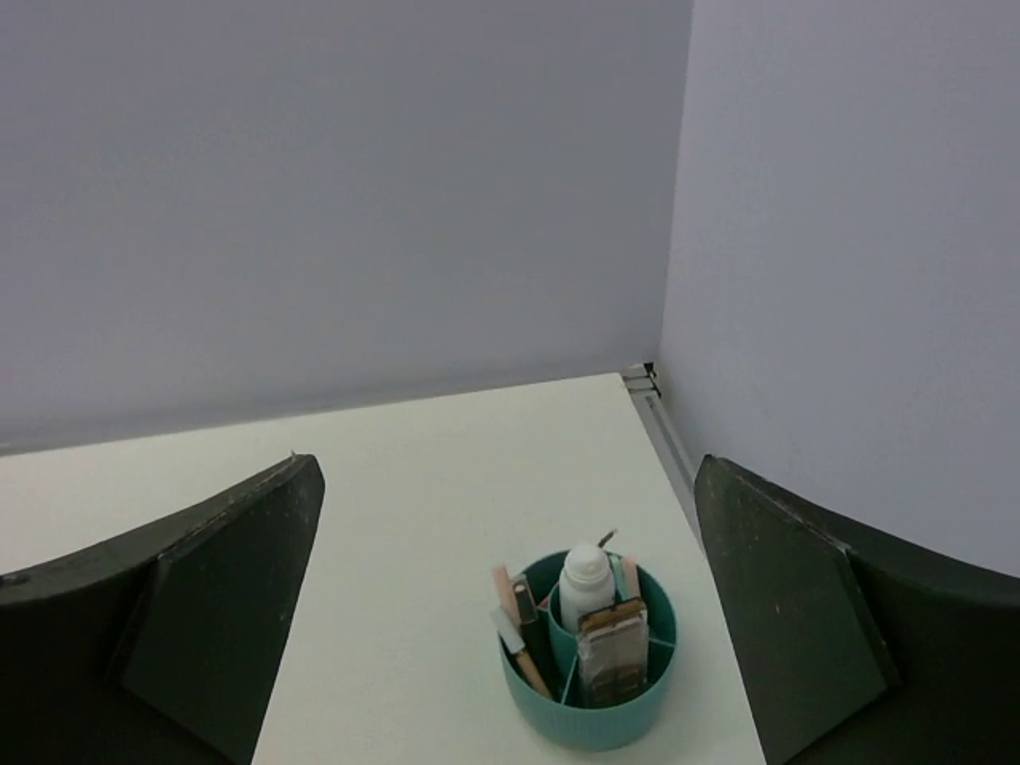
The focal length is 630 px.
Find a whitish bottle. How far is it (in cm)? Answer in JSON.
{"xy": [587, 585], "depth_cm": 46.2}
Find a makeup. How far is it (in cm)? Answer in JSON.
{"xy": [593, 625], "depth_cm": 44.0}
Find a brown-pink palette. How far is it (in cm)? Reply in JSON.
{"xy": [614, 651], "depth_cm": 44.7}
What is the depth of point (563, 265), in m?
0.853
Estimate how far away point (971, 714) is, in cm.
6.1
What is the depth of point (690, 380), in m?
0.835
